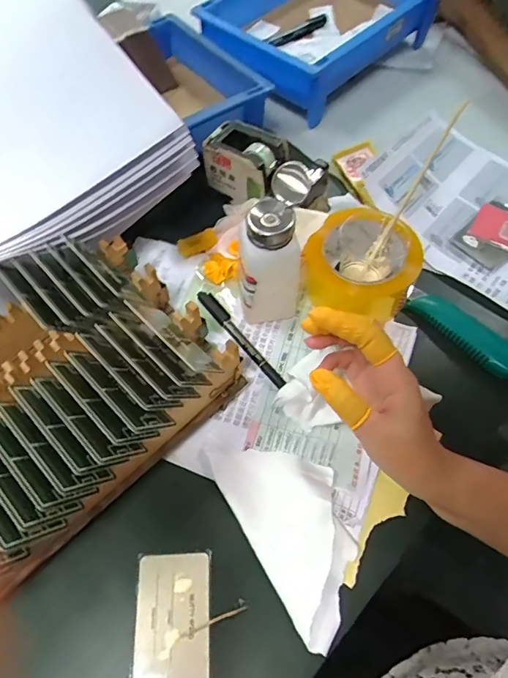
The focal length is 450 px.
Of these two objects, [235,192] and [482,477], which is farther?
[235,192]

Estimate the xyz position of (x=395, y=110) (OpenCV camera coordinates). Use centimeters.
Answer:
(21.9, -35.3, 70.2)

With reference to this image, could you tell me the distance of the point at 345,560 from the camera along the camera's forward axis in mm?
356

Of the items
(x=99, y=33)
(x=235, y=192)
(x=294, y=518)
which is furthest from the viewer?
(x=235, y=192)

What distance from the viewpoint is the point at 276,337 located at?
455 millimetres

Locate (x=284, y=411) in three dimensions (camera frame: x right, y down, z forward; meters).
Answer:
(0.028, 0.067, 0.418)

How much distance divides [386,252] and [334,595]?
1.042 feet

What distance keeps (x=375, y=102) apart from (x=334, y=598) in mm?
690

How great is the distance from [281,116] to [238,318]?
1.035ft

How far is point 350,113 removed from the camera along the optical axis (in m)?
0.765

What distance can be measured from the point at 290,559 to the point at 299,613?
0.119ft

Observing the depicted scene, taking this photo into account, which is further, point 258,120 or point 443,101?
point 443,101

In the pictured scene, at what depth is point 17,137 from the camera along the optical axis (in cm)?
42.2

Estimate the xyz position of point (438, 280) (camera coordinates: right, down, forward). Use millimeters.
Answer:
(199, -63, 489)

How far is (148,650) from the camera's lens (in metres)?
0.331

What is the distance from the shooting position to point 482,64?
0.647 metres

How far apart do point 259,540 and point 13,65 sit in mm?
481

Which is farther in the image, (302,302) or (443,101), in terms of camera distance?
(443,101)

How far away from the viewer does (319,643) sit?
32.6cm

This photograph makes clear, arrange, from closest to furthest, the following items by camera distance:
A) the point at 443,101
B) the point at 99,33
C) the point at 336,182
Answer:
1. the point at 99,33
2. the point at 336,182
3. the point at 443,101

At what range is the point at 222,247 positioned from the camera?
481 mm

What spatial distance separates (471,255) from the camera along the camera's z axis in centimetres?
50.0

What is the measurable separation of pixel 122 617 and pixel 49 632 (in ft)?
0.166
